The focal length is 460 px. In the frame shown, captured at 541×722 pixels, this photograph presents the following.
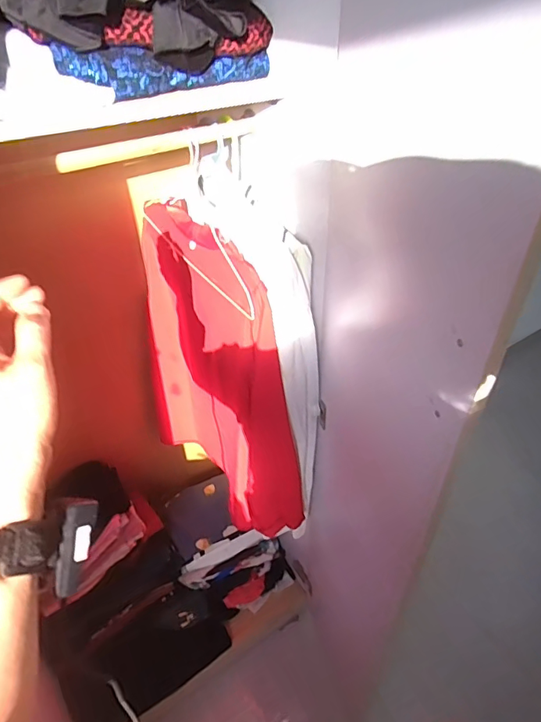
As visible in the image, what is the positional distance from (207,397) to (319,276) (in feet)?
1.466

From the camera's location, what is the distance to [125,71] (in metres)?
0.549

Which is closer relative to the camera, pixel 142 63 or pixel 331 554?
pixel 142 63

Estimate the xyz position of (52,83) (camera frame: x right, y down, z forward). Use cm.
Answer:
(-24.7, -31.4, 52.4)

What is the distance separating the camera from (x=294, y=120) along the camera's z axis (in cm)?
67.2

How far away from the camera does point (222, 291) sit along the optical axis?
0.767 metres

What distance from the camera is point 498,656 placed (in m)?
1.513

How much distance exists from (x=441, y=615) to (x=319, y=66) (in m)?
1.694

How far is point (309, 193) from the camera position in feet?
2.299

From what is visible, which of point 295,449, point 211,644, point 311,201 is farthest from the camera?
point 211,644

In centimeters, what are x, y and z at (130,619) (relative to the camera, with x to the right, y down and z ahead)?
(-36.8, 67.9, 121.7)

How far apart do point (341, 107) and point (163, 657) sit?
134.7 cm

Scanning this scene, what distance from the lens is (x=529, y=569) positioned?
4.989 ft

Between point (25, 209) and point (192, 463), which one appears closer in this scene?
point (25, 209)

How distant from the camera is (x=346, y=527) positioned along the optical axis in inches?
46.61

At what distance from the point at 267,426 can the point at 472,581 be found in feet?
3.903

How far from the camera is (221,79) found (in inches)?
24.46

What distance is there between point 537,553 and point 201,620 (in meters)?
1.089

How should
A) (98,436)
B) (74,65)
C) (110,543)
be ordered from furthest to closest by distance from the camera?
(98,436), (110,543), (74,65)

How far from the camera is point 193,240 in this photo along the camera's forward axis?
0.798m

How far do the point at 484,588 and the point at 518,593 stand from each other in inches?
3.99

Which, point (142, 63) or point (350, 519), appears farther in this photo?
point (350, 519)

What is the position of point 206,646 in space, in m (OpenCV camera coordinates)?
(-0.182, 0.805, 1.310)
